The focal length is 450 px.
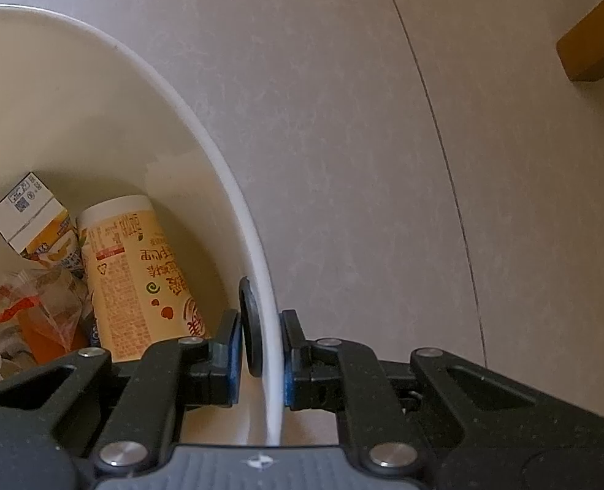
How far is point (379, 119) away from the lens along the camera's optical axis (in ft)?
1.36

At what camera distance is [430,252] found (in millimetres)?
404

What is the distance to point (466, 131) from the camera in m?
0.43

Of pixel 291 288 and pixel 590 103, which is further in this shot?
pixel 590 103

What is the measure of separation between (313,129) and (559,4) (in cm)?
43.6

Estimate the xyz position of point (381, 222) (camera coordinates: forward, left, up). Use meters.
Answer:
(0.400, -0.071, 0.019)

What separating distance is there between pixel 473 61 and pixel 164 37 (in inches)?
13.08

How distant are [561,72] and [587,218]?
0.19 meters

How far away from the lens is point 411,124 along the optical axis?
16.49 inches

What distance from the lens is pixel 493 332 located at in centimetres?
40.5

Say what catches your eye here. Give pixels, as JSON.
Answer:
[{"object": "paper cup", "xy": [140, 280]}, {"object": "white trash bin", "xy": [176, 103]}, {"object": "small carton", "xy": [30, 212]}]

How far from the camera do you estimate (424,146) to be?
418mm

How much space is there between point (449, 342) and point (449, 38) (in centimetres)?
32.1

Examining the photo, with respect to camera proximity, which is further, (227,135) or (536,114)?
(536,114)

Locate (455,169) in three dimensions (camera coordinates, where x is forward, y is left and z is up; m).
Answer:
(0.420, -0.152, 0.071)

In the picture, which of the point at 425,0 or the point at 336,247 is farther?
the point at 425,0

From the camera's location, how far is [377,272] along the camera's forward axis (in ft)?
1.29

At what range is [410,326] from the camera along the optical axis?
1.286 feet
